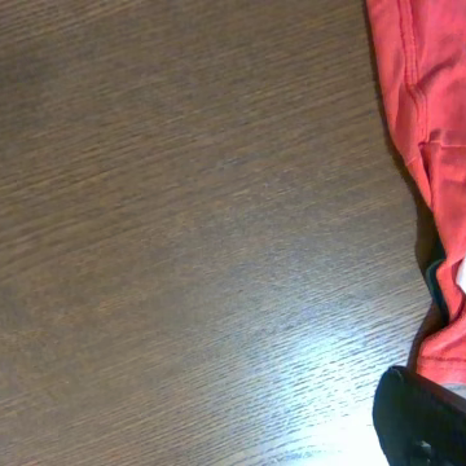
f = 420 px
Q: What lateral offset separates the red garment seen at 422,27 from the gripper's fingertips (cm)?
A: Roughly 13.0 centimeters right for the red garment seen at 422,27.
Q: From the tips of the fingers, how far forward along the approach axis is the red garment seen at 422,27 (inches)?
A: It's 7.0 inches.
